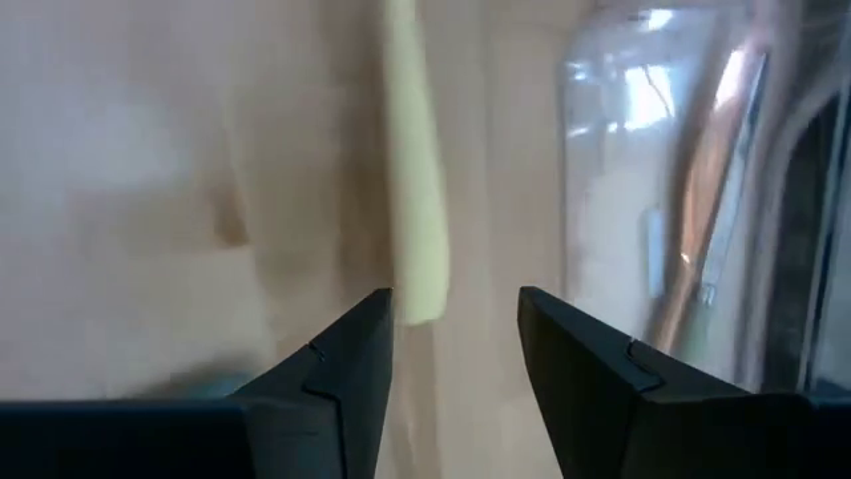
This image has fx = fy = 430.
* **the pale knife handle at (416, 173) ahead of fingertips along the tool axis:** 5 centimeters.
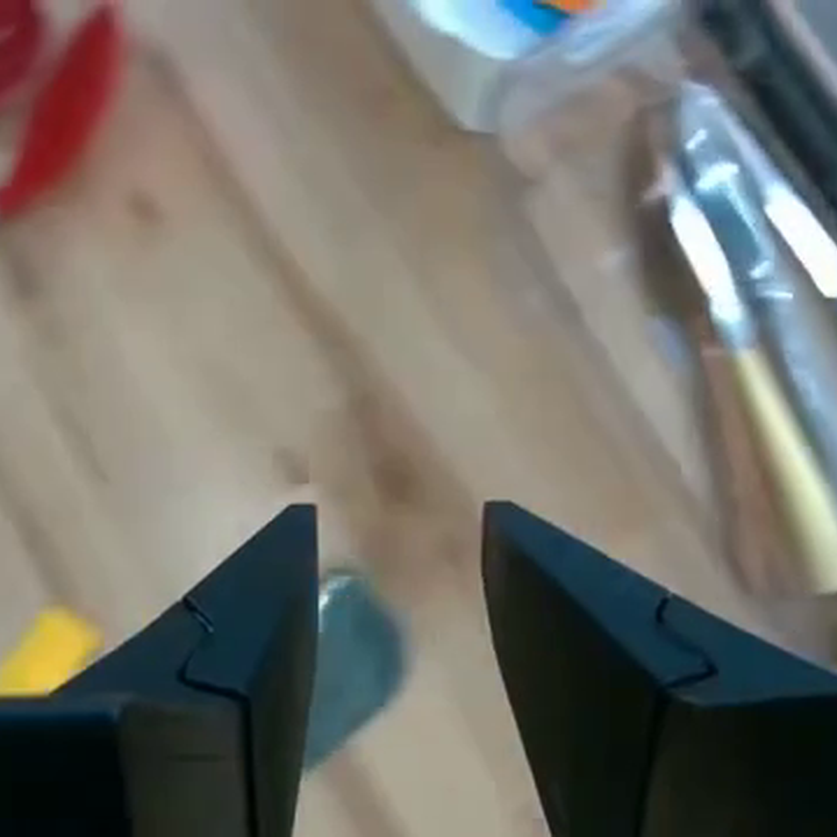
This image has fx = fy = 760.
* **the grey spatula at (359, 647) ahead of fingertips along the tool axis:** 18 centimeters.
